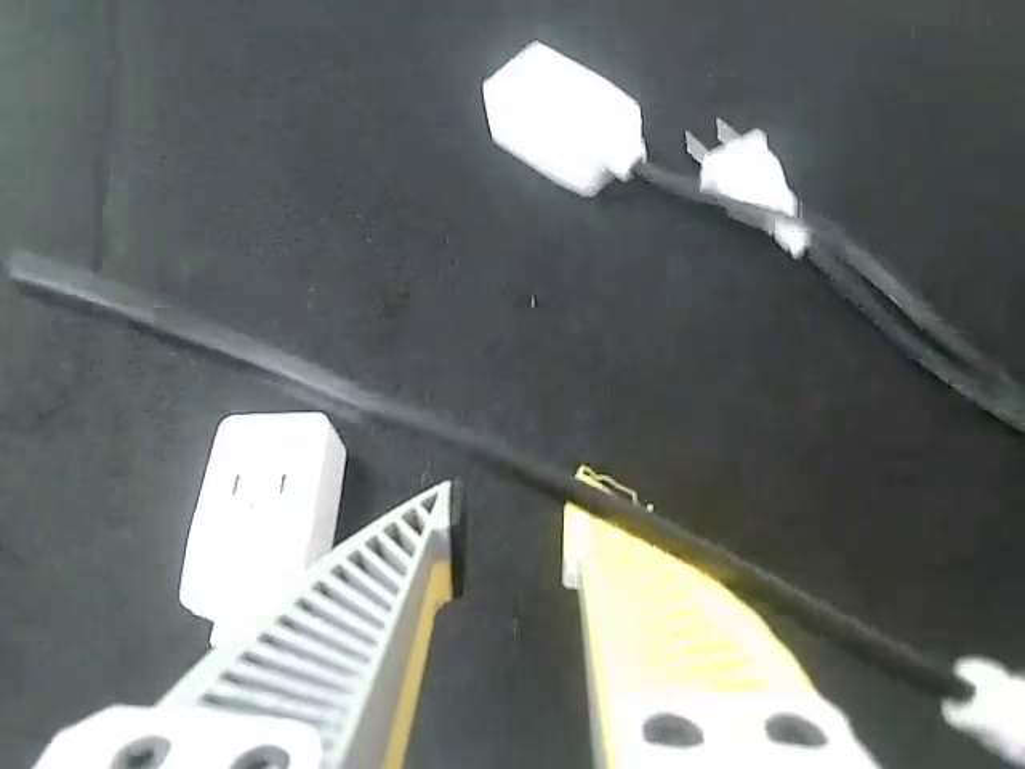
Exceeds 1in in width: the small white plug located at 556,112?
yep

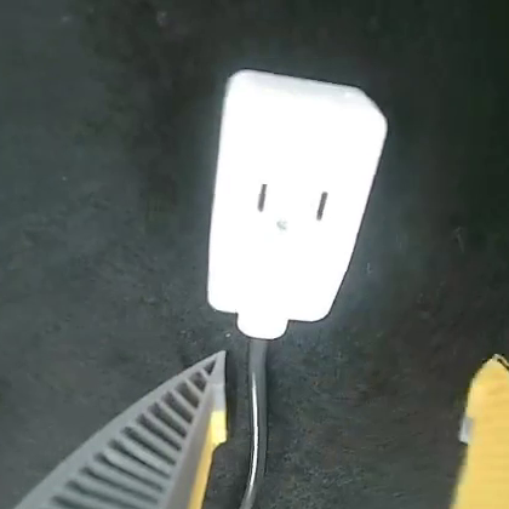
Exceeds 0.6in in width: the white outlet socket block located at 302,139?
yep

